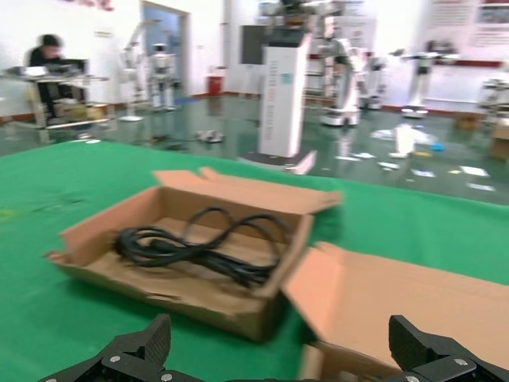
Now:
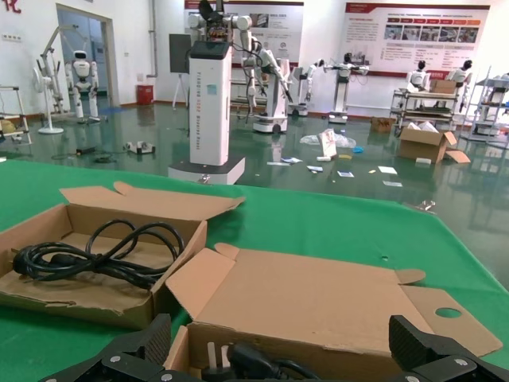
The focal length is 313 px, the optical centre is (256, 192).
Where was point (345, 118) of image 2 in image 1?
[423, 112]
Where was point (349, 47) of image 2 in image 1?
[433, 34]
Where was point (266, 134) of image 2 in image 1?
[335, 127]
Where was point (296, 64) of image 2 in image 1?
[370, 53]
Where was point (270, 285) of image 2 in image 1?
[398, 300]
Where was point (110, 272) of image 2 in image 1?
[209, 264]
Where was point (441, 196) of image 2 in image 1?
out of view
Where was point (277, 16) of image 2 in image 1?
[353, 3]
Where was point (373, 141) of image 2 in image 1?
[454, 138]
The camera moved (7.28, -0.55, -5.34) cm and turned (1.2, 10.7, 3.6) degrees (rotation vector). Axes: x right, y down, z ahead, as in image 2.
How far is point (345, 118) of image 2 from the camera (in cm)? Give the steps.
Match in image 1: (423, 112)
Lens distortion: small
With the camera's turn undone = (423, 112) rotated by (-1.2, -10.7, -3.6) degrees = (349, 117)
Disparity in x = 349 - 345 = 4 px, too small to triangulate
Depth by eye ~ 661.0 cm
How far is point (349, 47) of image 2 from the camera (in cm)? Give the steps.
Match in image 1: (433, 34)
Lens distortion: small
With the camera's turn undone = (433, 34) rotated by (-1.2, -10.7, -3.6) degrees = (352, 46)
Disparity in x = 352 - 349 = 3 px, too small to triangulate
Depth by eye ~ 629.5 cm
